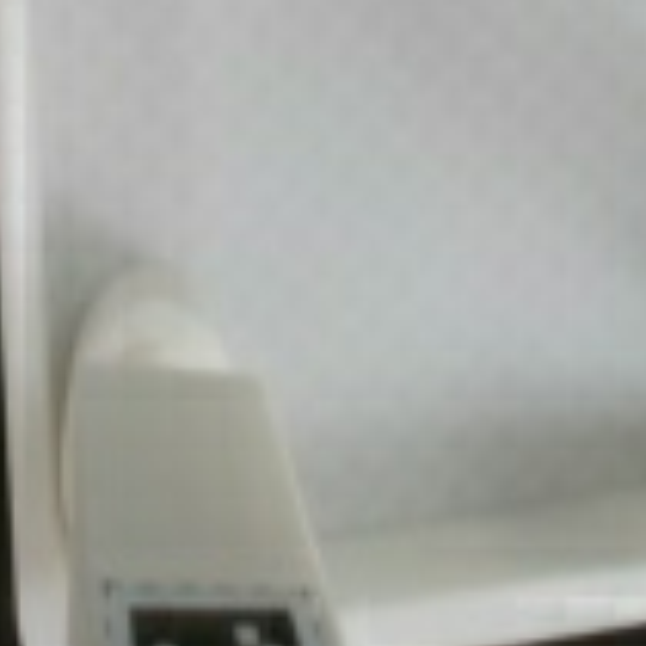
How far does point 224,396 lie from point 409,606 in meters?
0.049

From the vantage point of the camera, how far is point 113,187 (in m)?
0.189

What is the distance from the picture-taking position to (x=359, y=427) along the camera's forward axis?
204mm

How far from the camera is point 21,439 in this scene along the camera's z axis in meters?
0.167

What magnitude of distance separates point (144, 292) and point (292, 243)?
0.031 m

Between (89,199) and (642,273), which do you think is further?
(642,273)

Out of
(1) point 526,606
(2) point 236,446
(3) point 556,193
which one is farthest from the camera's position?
(3) point 556,193

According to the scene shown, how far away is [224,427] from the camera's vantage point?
0.477ft

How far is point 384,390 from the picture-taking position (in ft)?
0.671

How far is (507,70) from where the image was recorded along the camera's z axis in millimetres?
204

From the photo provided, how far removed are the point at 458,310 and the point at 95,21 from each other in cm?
8.2

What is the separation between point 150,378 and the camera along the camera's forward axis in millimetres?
152

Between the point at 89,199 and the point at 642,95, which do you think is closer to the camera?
the point at 89,199

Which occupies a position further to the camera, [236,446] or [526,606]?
[526,606]

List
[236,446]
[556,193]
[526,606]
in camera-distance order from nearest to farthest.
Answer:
[236,446] → [526,606] → [556,193]

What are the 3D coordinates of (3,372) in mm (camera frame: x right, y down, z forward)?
(-64, 6, 190)

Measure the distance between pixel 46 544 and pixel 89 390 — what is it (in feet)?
0.097

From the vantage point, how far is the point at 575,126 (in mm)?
208

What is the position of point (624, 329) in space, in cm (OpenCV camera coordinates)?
(6.4, 0.1, 21.5)

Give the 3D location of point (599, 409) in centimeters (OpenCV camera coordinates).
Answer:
(5.9, 1.0, 21.5)

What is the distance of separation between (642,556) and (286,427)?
71mm

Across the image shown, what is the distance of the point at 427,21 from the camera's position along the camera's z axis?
0.200 meters
